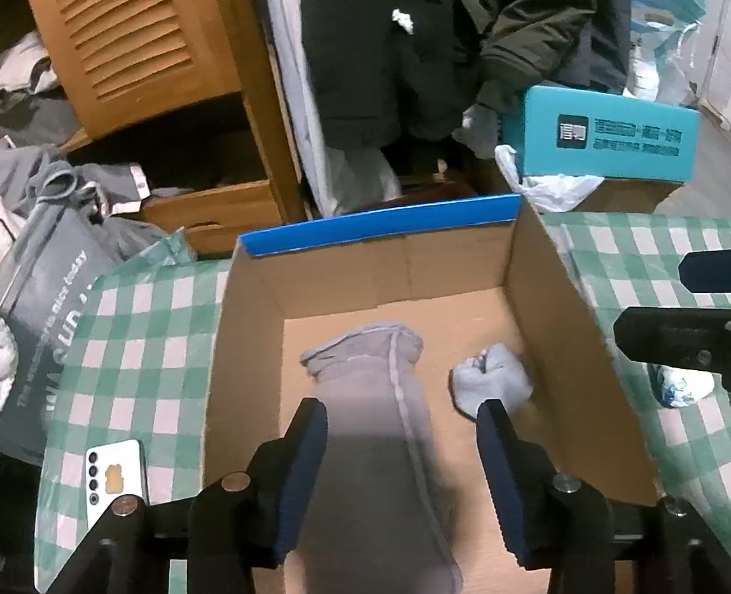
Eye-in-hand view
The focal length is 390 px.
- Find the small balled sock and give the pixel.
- 491,380
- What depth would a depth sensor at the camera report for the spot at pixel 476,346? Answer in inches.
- 13 inches
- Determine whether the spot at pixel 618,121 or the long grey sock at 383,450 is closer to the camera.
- the long grey sock at 383,450
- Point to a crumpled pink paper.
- crumpled pink paper not found
